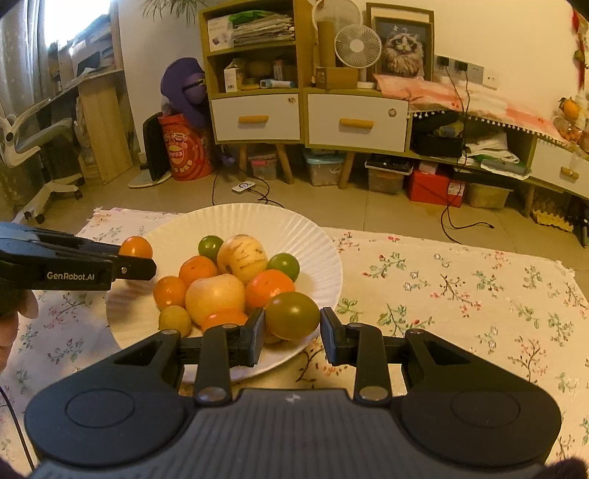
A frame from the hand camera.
What is the depth value of the spot at x=390, y=420 in cm? Roughly is fine. Just the number. -> 5
Estimate how far the spot at x=336, y=424 lies from the spot at x=90, y=209 in the physical scene. Give it in cm. Roughly is fine. Just the number. -> 157
Which one's further back, the spot at x=514, y=156 or the spot at x=90, y=209? -> spot at x=90, y=209
Depth check: is the spot at x=83, y=150 in front of the spot at x=336, y=424 from the camera's point of view? -> no
